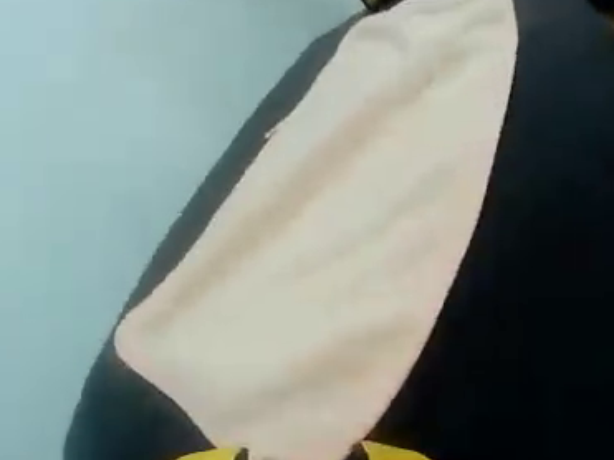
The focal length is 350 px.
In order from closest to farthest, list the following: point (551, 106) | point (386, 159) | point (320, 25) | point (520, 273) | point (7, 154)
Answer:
point (520, 273) → point (551, 106) → point (386, 159) → point (7, 154) → point (320, 25)

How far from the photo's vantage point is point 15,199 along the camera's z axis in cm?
44.2

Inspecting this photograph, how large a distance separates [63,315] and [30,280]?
8.5cm

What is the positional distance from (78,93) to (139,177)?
0.22m

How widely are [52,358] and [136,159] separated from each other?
388 mm

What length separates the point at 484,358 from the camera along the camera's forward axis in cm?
9.3

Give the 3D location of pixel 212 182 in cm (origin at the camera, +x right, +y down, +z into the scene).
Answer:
(-15.7, -8.3, 57.4)

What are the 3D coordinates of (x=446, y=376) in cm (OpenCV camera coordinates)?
(4.6, 4.5, 9.9)

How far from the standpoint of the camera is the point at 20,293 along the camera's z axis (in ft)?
1.39

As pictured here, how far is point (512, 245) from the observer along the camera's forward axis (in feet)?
0.36

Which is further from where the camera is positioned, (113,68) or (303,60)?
(303,60)

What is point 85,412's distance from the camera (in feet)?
1.25

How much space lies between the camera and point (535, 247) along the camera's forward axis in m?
0.10

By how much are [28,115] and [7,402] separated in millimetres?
506

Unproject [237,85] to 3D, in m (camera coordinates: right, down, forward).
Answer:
(-0.155, -0.344, 0.762)

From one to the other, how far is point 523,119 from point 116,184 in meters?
0.62

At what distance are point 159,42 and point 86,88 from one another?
0.653ft

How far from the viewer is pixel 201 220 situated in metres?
0.46

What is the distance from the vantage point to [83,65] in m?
0.54

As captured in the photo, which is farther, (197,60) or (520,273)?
(197,60)

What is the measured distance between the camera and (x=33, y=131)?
0.47 m

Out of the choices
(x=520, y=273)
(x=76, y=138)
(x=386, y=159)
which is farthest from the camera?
(x=76, y=138)

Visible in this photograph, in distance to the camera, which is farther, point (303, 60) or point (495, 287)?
point (303, 60)
